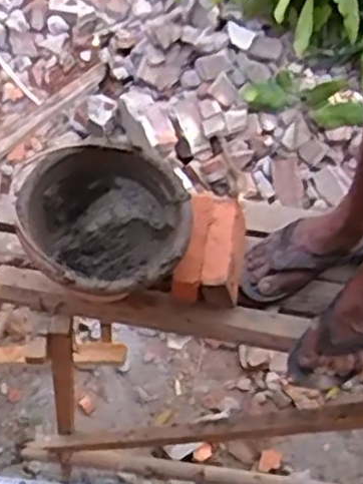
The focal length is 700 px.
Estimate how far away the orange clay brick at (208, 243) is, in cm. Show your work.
Edge pixels: (213, 195), (193, 303)
Physical size ≈ 17.7 cm
Size in pixels = √((213 - 193)² + (303 - 195)²) = 110 px
Depth = focal length · physical size / size in pixels = 700 · 17.7 / 110 = 112.6 cm
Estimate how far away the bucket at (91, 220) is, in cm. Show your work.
Edge pixels: (15, 219), (191, 219)
Physical size ≈ 27.0 cm
Size in pixels = 191 - 15 = 176 px
Depth = focal length · physical size / size in pixels = 700 · 27.0 / 176 = 107.4 cm
